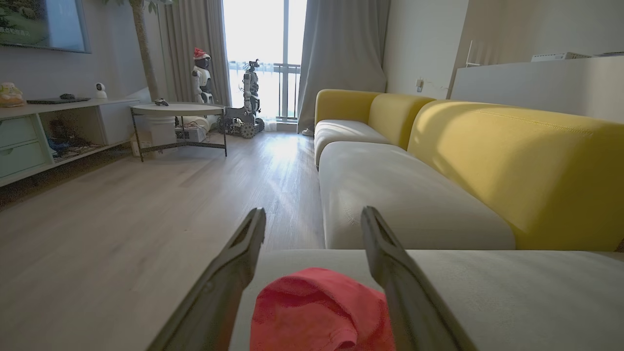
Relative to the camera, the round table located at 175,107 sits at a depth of 2.175 m.
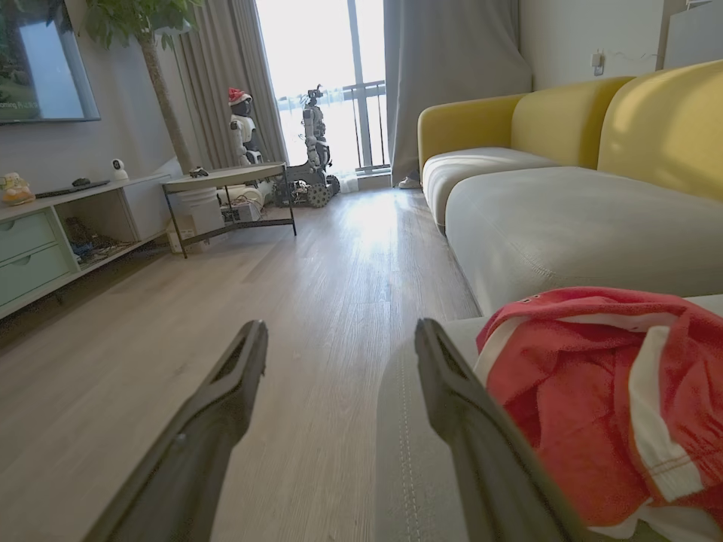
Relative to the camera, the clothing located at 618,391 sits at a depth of 0.220 m.
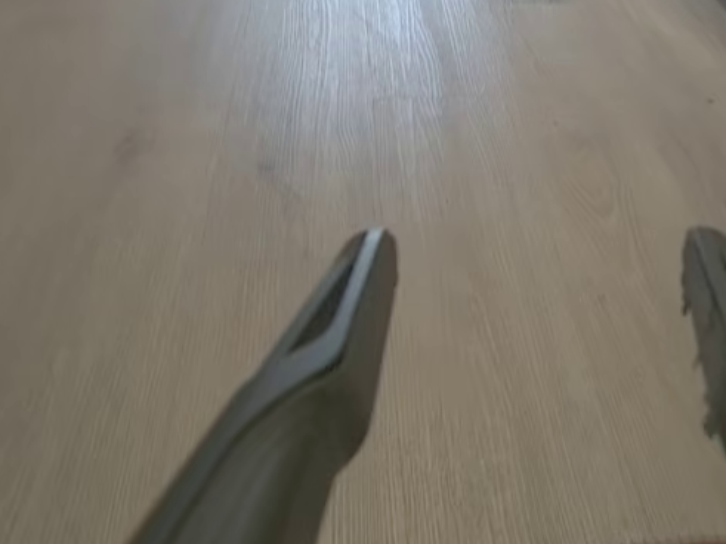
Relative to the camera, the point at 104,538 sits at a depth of 0.595 m.
